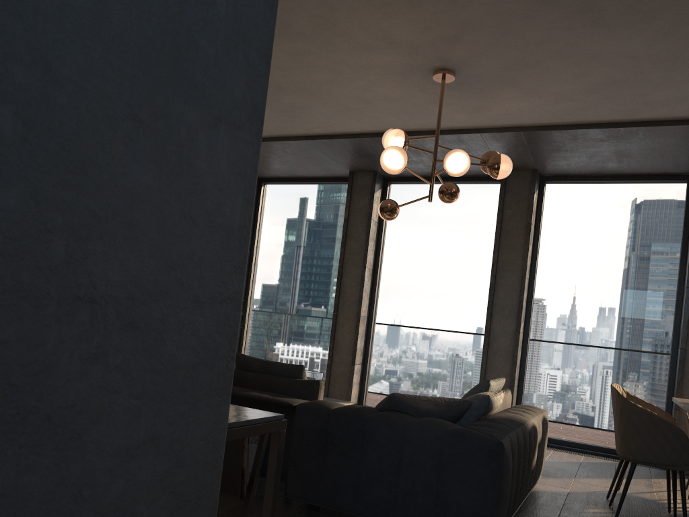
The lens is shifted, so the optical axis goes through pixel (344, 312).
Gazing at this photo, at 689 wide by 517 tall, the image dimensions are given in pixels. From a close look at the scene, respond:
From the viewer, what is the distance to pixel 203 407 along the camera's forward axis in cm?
76

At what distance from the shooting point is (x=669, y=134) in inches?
202

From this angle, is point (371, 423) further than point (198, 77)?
Yes

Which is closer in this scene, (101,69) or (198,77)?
(101,69)

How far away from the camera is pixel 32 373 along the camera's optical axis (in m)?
0.54

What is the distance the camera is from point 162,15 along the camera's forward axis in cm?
64

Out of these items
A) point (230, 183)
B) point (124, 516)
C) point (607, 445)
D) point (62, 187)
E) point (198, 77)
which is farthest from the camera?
point (607, 445)

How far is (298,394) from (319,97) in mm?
3047

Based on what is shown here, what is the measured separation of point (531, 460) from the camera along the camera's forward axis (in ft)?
11.9

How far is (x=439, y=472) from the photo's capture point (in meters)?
2.86

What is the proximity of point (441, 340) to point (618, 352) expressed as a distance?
1943 millimetres

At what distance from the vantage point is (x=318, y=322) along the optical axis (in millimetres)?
7874

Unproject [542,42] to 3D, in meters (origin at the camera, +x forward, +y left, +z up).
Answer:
(3.96, -1.32, 1.80)

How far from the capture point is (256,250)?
838 cm

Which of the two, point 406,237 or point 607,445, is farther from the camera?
point 406,237

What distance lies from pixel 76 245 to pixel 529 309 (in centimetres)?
657

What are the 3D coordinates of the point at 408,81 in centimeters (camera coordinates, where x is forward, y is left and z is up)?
(479, -52, 187)

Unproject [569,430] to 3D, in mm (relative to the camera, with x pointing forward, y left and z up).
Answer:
(6469, -2450, -1279)

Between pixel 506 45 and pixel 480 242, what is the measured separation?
125 inches

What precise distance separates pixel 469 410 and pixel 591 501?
60.7 inches

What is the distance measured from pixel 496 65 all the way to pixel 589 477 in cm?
342

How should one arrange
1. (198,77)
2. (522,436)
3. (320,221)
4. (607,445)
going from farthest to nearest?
(320,221)
(607,445)
(522,436)
(198,77)

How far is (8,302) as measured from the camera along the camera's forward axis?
510 mm
